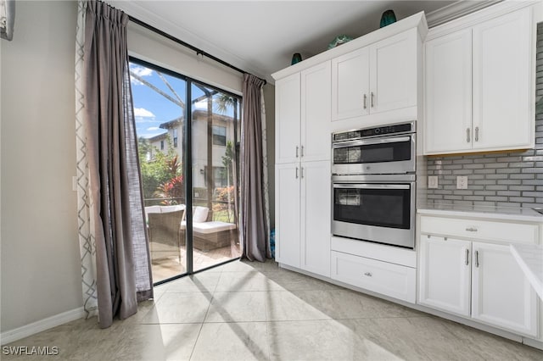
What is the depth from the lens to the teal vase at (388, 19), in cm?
207.8
